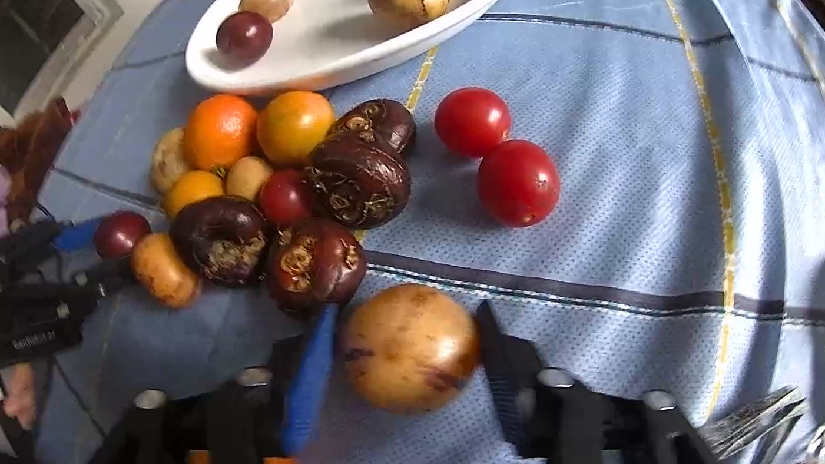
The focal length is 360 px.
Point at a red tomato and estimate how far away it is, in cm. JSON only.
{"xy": [517, 181], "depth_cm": 12.1}
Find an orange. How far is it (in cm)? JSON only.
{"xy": [222, 122], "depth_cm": 16.1}
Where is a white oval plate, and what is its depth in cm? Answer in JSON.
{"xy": [331, 40], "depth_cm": 21.3}
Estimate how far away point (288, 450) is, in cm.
6.1
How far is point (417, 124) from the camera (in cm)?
17.4
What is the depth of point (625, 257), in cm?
12.0
